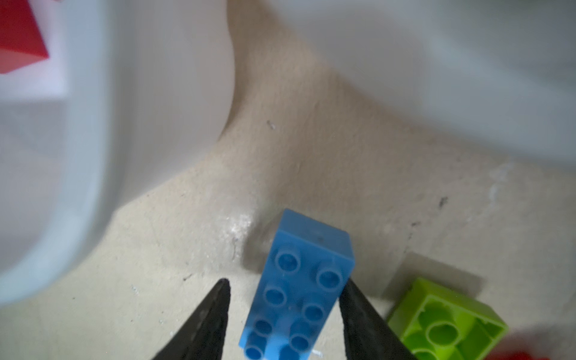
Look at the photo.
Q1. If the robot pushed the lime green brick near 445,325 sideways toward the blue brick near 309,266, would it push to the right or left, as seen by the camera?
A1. left

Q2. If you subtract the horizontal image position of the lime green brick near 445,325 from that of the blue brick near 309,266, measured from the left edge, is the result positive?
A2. no

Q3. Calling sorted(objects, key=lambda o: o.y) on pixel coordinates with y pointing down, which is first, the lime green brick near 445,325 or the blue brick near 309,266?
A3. the blue brick

